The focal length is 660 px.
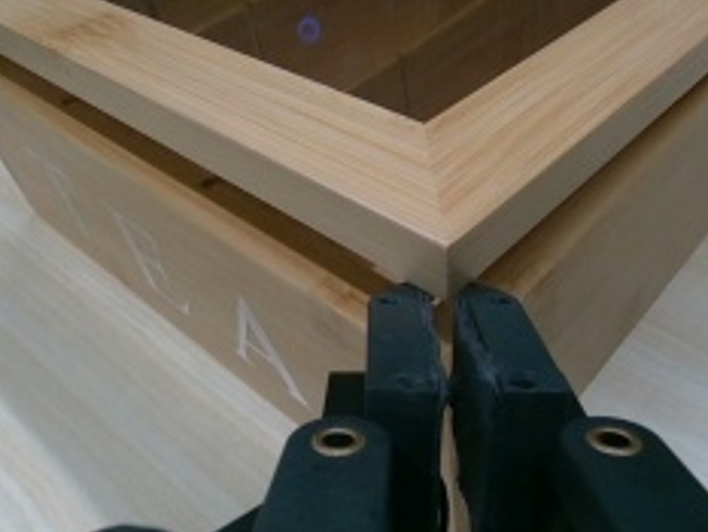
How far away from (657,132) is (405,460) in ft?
0.35

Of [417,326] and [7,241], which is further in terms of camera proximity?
[7,241]

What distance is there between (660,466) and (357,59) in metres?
0.25

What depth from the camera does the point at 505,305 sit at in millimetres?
91

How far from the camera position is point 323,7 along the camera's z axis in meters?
0.26

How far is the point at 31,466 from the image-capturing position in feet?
0.66

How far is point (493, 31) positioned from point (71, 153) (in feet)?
0.45

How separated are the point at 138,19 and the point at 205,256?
0.216 feet

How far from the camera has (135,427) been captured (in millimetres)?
206

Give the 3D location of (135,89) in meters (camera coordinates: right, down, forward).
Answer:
(-0.046, -0.037, 0.142)

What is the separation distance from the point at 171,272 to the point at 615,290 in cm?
12.4

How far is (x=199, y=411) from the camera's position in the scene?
0.21 metres

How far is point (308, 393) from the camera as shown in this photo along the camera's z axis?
6.78 inches

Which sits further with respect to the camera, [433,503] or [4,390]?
[4,390]

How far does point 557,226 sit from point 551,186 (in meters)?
0.02

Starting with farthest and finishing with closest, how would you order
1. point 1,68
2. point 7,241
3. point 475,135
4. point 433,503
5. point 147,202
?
point 7,241 > point 1,68 > point 147,202 > point 475,135 > point 433,503

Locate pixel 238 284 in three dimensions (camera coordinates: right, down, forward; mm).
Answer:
(-27, 5, 159)

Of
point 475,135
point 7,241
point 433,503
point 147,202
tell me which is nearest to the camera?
point 433,503

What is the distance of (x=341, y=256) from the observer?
129mm

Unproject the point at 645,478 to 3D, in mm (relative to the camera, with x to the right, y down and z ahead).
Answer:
(28, 21, 62)

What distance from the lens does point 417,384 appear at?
76 millimetres

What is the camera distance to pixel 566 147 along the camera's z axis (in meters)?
0.10

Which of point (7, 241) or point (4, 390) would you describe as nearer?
point (4, 390)
